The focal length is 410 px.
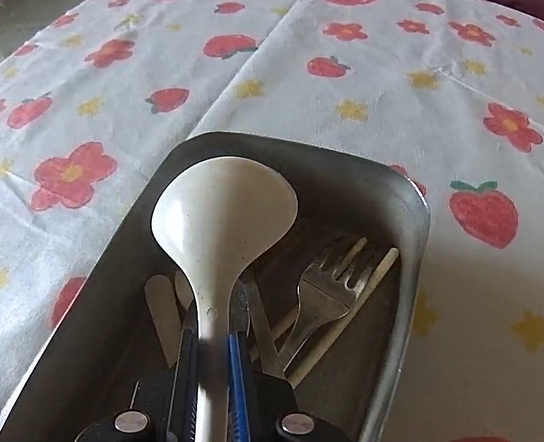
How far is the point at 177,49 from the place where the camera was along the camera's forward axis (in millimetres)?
366

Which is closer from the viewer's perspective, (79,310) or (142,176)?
(79,310)

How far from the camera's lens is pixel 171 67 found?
0.344 metres

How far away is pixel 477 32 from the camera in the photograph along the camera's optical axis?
0.388m

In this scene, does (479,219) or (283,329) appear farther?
(479,219)

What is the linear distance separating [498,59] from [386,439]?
0.376 metres

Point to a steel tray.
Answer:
[402,320]

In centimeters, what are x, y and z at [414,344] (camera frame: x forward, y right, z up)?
(18.3, 7.1, -5.8)

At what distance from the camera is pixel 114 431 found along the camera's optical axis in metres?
0.069

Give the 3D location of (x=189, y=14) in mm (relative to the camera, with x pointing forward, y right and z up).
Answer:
(421, -88, 241)

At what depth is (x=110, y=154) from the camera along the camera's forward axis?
0.274m

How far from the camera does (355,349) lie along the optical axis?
182 mm

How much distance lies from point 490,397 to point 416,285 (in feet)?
0.267

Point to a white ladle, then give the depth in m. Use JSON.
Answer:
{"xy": [226, 209], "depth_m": 0.138}

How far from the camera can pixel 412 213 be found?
173mm

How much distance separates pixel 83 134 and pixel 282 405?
276 mm

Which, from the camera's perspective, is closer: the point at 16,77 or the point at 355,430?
the point at 355,430

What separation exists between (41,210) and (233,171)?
0.172 metres

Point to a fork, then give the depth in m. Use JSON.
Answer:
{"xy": [324, 300], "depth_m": 0.171}

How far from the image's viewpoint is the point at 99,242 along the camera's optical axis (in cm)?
22.5
